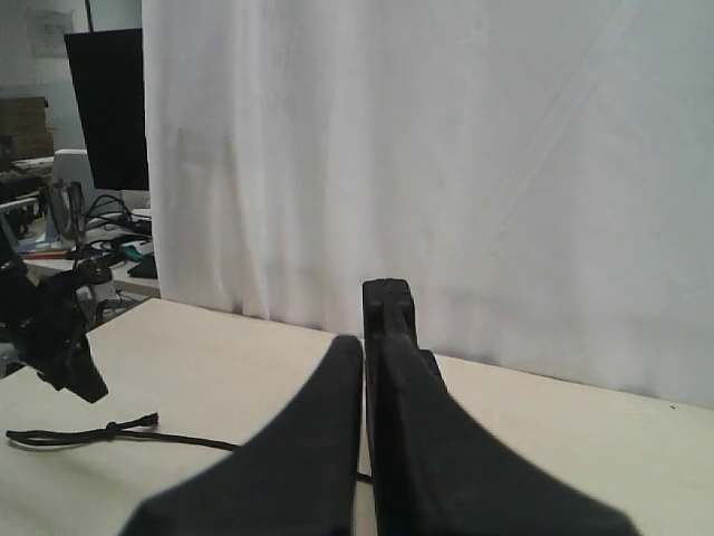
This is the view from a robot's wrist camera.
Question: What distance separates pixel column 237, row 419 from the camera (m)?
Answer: Maybe 0.774 meters.

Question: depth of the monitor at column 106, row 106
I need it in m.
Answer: Roughly 1.337 meters.

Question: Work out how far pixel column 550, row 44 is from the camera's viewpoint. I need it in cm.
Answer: Looks like 72.0 centimeters.

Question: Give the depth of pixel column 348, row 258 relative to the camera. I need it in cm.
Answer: About 93.7 centimeters.

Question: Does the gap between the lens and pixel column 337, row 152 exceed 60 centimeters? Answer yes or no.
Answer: yes

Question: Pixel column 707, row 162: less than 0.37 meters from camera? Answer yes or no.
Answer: no

